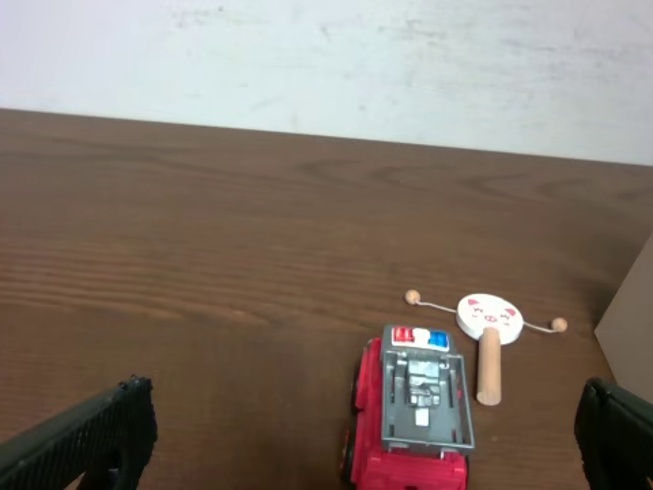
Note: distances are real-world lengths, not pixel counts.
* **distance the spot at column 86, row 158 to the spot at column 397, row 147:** 37.7 centimeters
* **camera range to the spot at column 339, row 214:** 45.3 centimeters
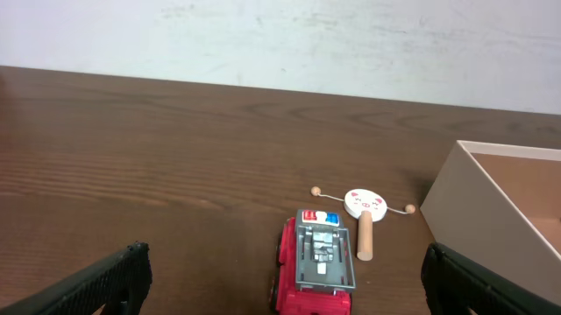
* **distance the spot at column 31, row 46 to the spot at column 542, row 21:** 98.0 centimeters
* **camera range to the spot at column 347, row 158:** 42.8 centimeters
